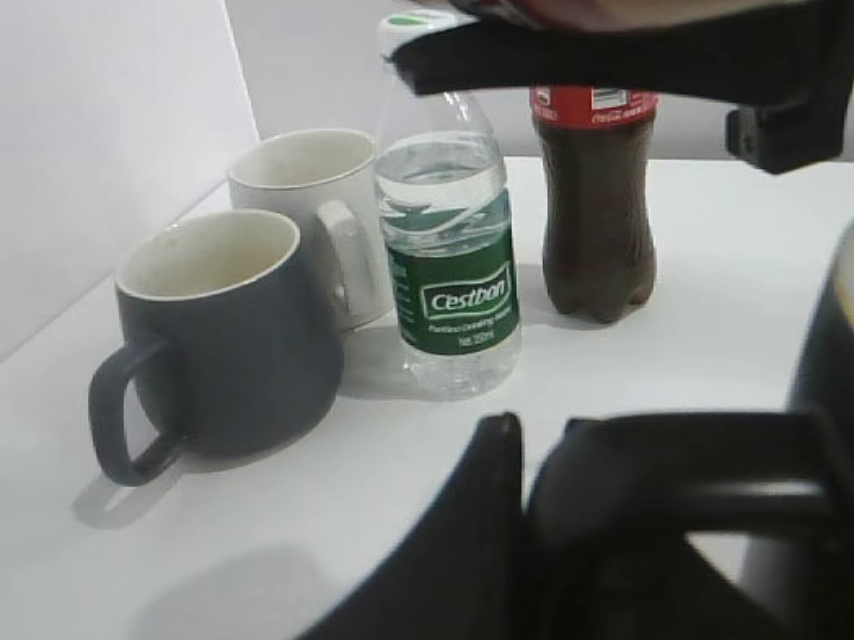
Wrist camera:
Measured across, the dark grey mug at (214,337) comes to 10 centimeters.
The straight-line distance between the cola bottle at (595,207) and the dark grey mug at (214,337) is 19 centimeters.
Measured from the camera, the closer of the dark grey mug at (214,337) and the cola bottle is the dark grey mug.
